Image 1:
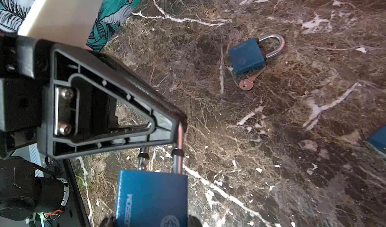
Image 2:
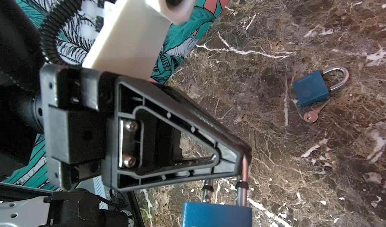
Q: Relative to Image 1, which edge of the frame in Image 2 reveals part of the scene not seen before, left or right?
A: left
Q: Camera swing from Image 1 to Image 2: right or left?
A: left
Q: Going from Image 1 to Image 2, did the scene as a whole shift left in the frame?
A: no
